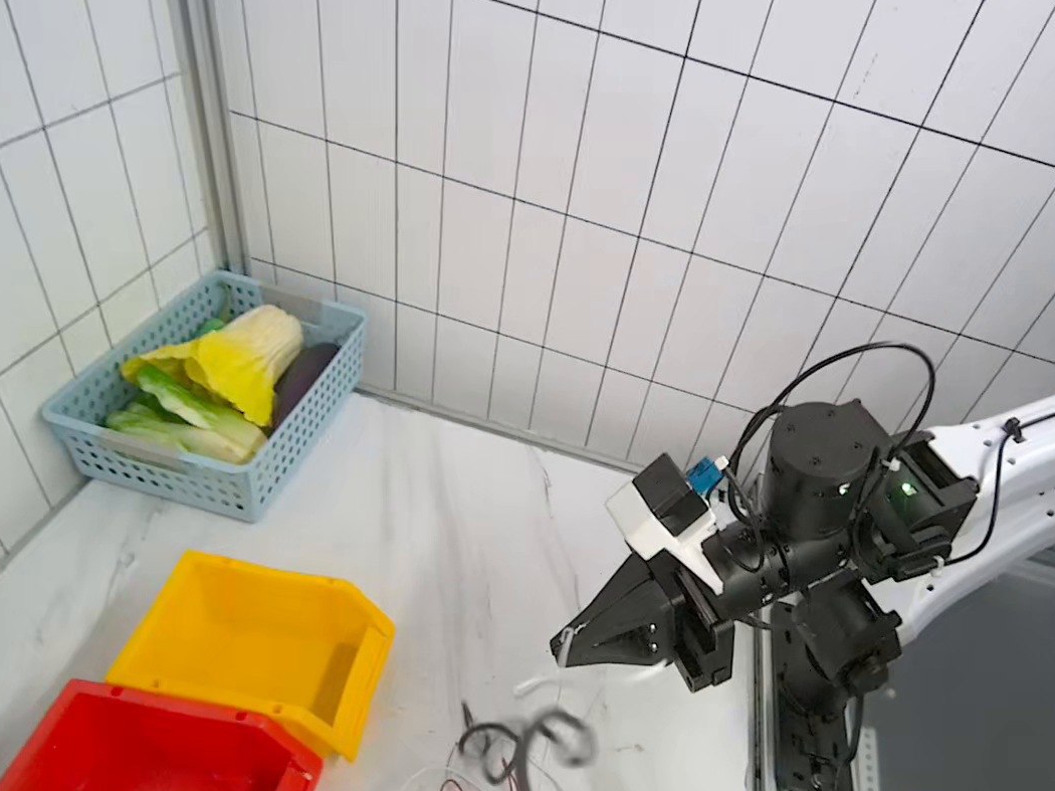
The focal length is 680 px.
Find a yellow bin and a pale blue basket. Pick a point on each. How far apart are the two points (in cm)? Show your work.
Yellow bin: at (260, 639), depth ≈ 60.3 cm
Pale blue basket: at (227, 488), depth ≈ 65.5 cm
Offset in the image plane ≈ 13.6 cm
Depth offset = 65.5 − 60.3 = 5.2 cm
Straight-line distance = √(offset in the image plane² + depth offset²) = √(13.6² + 5.2²) = 14.6 cm
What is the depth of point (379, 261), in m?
0.813
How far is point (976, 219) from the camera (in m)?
0.654
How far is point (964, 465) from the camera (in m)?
0.464
